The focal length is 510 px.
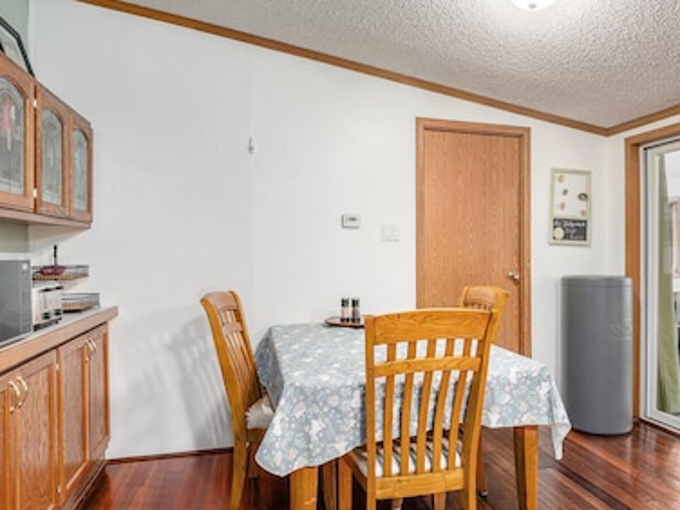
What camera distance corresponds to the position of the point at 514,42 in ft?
8.48

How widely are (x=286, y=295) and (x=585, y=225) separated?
2233mm

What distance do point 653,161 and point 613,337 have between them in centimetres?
131

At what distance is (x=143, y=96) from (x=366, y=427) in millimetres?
2364

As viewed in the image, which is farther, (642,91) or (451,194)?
(451,194)

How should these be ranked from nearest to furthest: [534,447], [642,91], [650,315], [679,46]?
1. [534,447]
2. [679,46]
3. [642,91]
4. [650,315]

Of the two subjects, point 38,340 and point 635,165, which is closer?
point 38,340

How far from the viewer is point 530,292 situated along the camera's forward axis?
3506 millimetres

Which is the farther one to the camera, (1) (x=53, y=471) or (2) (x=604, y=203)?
(2) (x=604, y=203)

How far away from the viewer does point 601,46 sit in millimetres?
2446

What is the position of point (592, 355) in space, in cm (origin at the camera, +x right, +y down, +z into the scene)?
(166, 66, 318)

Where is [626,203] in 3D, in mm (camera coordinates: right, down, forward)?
(2103, -376, 3519)

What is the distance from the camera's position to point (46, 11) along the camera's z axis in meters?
2.97

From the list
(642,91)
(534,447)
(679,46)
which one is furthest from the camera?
(642,91)

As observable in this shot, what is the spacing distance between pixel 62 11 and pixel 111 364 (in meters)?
1.99

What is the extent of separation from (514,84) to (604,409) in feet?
7.12

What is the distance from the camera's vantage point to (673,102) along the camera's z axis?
2.97 meters

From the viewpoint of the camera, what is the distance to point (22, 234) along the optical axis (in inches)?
113

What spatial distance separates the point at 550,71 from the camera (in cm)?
283

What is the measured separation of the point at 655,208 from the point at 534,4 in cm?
216

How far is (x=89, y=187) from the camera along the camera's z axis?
2.90 meters

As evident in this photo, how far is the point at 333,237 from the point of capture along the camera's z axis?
327 centimetres

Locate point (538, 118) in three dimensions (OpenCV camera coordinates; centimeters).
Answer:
(144, -99, 355)
